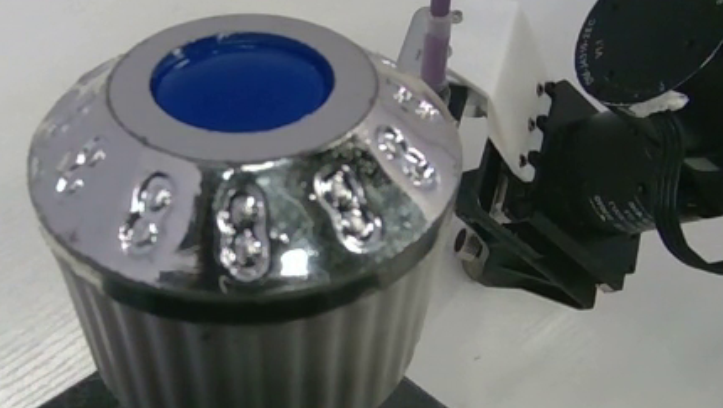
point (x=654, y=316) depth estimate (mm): 498
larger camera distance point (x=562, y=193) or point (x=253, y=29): point (x=562, y=193)
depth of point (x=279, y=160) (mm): 64
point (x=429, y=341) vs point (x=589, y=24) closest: point (x=589, y=24)
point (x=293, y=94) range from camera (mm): 74
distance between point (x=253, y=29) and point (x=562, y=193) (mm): 276
